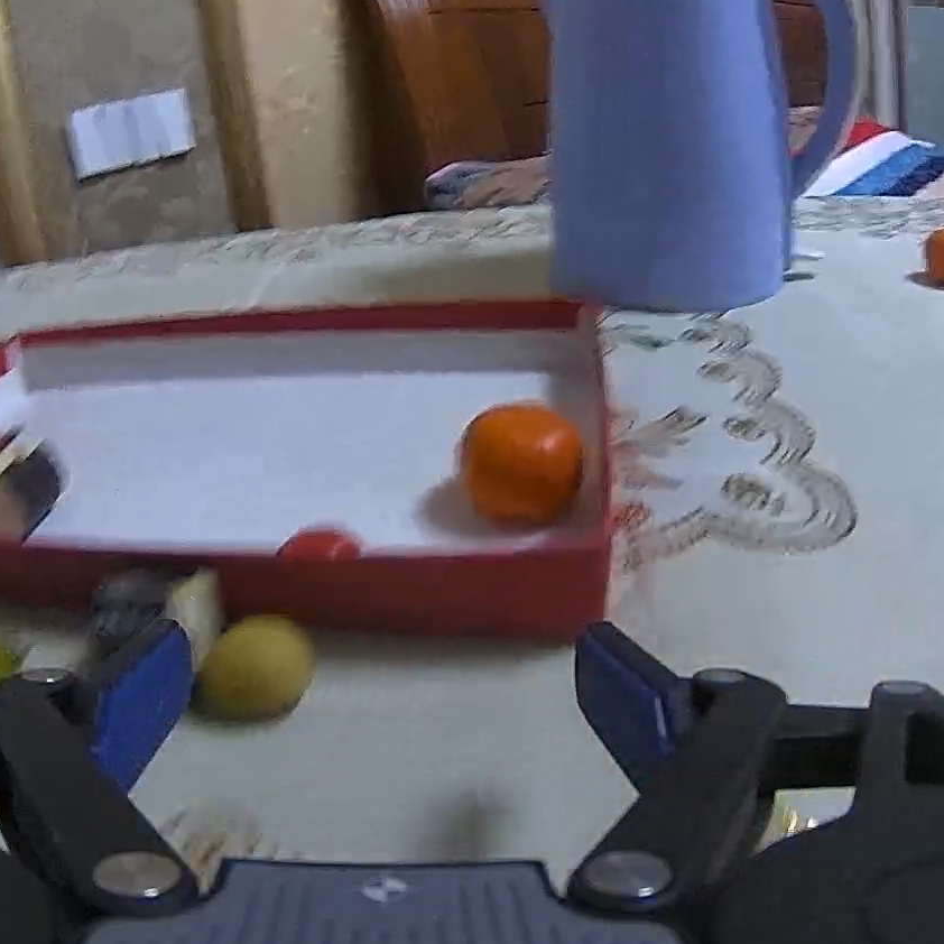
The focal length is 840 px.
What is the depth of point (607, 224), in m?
0.461
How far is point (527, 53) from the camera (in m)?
1.391
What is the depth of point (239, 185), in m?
1.200
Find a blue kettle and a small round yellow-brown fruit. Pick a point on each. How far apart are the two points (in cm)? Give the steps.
Blue kettle: pixel (676, 184), depth ~ 43.2 cm
Small round yellow-brown fruit: pixel (259, 664), depth ~ 21.0 cm
Difference in the image plane ~ 27.9 cm
Depth difference = 43.2 - 21.0 = 22.2 cm
Total distance = sqrt(difference in the image plane**2 + depth difference**2) = sqrt(27.9**2 + 22.2**2) = 35.7 cm
